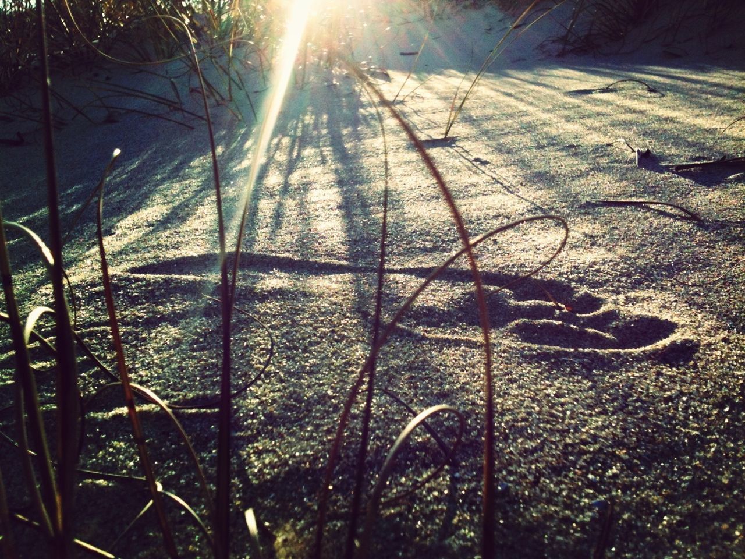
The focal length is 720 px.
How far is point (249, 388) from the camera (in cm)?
29.4
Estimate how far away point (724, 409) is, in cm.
27.2
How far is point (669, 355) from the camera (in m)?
0.299
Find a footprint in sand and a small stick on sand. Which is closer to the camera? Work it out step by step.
Footprint in sand: at (506, 312), depth ≈ 33.9 cm
Small stick on sand: at (651, 204), depth ≈ 41.6 cm
Compare the depths: 33.9 < 41.6
Closer: footprint in sand
